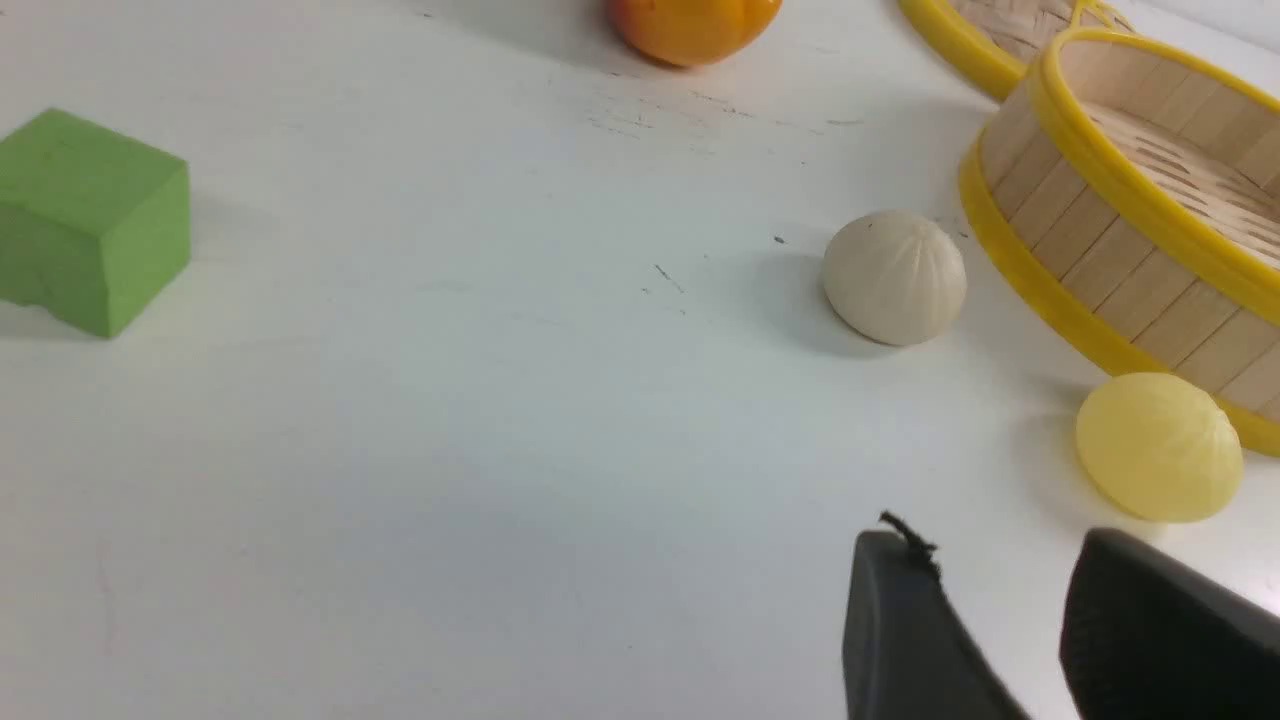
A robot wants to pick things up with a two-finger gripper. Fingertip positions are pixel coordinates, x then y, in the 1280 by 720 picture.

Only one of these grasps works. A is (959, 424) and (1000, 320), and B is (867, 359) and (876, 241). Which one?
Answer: B

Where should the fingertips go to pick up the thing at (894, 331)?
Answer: [[775, 238], [985, 366]]

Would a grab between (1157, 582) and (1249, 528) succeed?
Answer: No

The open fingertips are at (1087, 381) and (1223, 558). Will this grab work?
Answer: Yes

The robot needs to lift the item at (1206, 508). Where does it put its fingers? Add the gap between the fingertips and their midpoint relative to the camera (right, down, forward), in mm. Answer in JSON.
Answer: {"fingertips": [[1025, 399], [1241, 543]], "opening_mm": 85, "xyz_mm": [168, 34, 314]}

